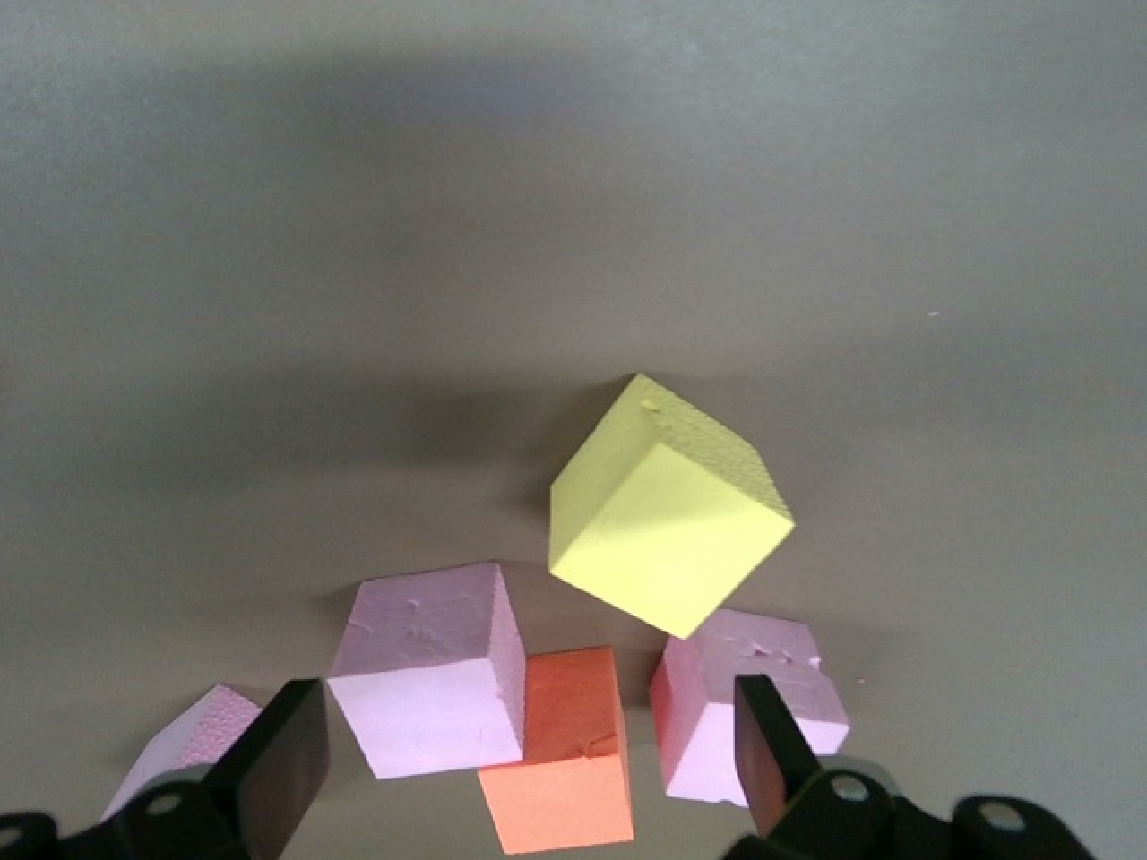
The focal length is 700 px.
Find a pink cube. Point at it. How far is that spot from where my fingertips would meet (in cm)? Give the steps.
Where the fingertips would meet: at (531, 685), depth: about 16.4 cm
Pink cube: at (427, 672), depth: about 26.2 cm
Forward = object depth - fingertip depth = 26.2 - 16.4 = 9.8 cm
Right of the fingertips: about -4.6 cm
Down from the fingertips: about 3.1 cm
Total distance = sqrt(forward^2 + right^2 + down^2) = sqrt(9.8^2 + (-4.6)^2 + 3.1^2) = 11.3 cm
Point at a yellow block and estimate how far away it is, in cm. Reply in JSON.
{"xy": [667, 509], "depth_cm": 23.0}
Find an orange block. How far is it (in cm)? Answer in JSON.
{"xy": [563, 798], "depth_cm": 29.5}
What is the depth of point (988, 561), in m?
0.315
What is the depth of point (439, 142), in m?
0.229
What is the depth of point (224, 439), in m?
0.279
